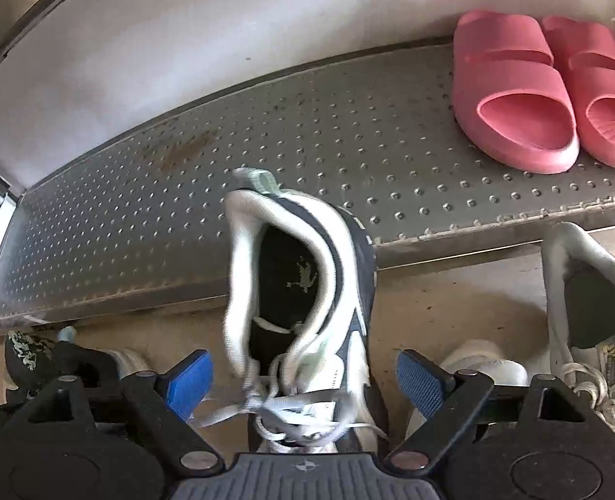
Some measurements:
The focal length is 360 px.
farther object (the point at (465, 310) | the point at (182, 224)) - The point at (182, 224)
foreground pick, the point at (314, 116) vs the point at (611, 274) - The point at (611, 274)
the point at (490, 52) z-depth - 245 mm
the point at (226, 264) camera range - 290 mm
